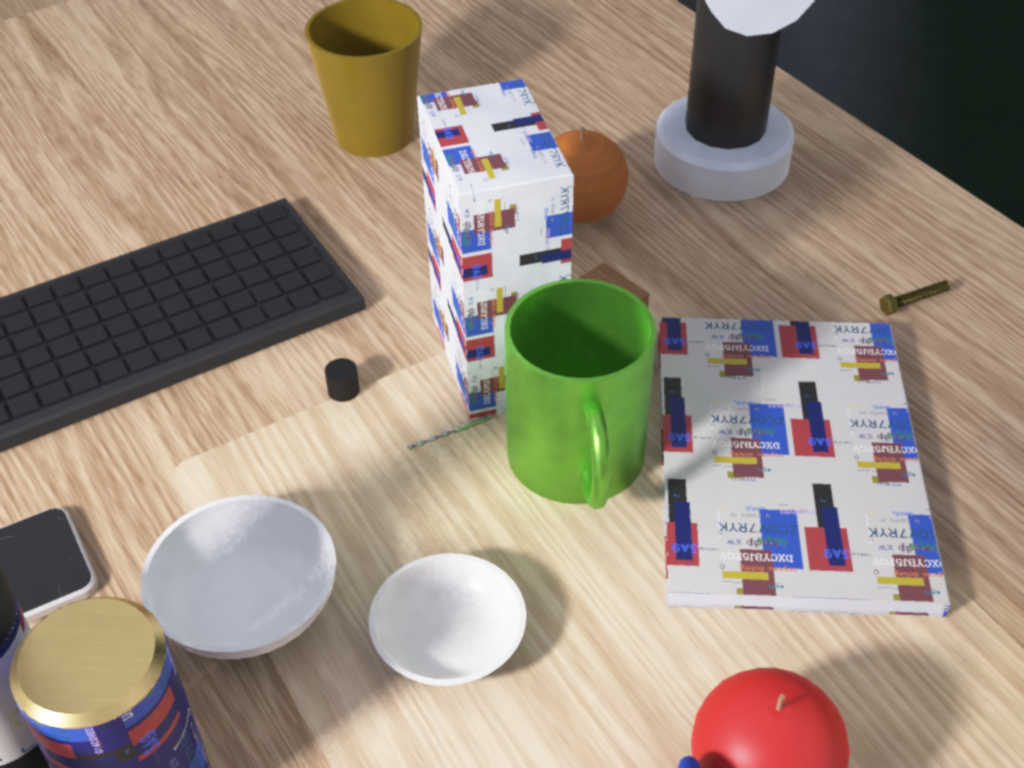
distance from camera to the bowl at (x=447, y=619) ... 71.8 cm
range to the cap ... 82.6 cm
the bowl at (x=447, y=619)_width ... 8.3 cm
